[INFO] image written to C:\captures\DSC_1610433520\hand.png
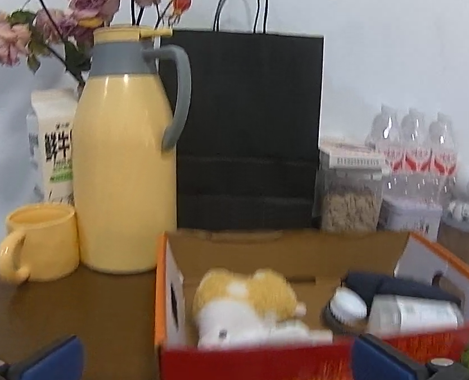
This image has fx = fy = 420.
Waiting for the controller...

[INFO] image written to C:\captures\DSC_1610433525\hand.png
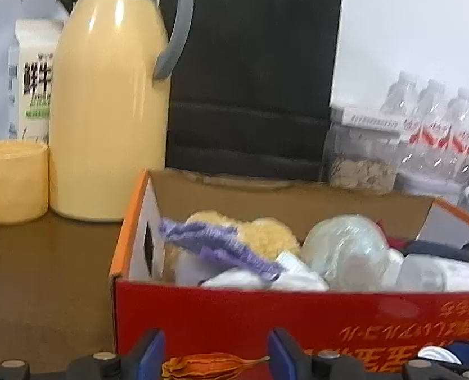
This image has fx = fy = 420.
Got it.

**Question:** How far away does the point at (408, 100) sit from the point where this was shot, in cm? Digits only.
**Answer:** 68.0

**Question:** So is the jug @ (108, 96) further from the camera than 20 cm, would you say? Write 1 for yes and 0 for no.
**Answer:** 1

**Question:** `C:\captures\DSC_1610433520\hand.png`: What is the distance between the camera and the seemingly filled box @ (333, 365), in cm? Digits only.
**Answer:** 28.5

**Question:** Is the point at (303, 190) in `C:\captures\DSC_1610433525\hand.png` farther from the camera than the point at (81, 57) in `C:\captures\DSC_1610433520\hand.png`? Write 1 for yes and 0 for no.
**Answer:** 0

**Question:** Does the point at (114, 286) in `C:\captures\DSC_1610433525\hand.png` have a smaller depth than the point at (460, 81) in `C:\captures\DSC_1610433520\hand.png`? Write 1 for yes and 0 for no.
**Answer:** 1

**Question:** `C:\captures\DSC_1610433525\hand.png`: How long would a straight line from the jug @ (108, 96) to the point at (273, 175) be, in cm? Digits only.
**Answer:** 27.1

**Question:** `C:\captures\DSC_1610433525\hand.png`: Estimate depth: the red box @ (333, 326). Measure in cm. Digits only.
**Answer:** 20.5

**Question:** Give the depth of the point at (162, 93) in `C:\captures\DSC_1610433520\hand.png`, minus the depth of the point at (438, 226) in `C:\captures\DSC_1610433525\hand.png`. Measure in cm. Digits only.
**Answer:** 8.9

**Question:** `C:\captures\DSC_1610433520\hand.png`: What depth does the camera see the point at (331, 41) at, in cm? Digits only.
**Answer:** 72.9

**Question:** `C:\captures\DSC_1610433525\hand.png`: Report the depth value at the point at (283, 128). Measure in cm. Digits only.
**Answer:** 58.4

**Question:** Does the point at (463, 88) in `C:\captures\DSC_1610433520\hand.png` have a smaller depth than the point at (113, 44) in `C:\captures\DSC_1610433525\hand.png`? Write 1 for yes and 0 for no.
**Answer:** 0

